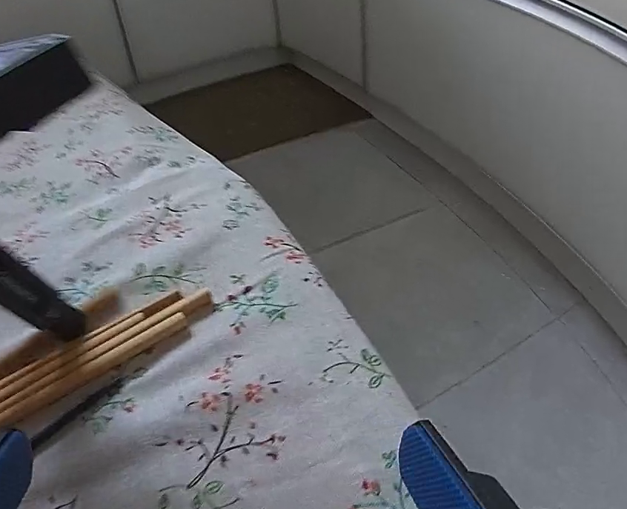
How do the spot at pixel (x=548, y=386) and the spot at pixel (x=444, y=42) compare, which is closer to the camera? spot at pixel (x=548, y=386)
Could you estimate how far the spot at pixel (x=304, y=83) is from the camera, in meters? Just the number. 1.155
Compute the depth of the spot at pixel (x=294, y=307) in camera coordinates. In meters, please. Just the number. 0.238
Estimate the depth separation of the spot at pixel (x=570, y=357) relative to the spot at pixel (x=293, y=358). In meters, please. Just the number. 0.358
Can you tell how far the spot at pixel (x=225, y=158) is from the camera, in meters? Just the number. 0.911
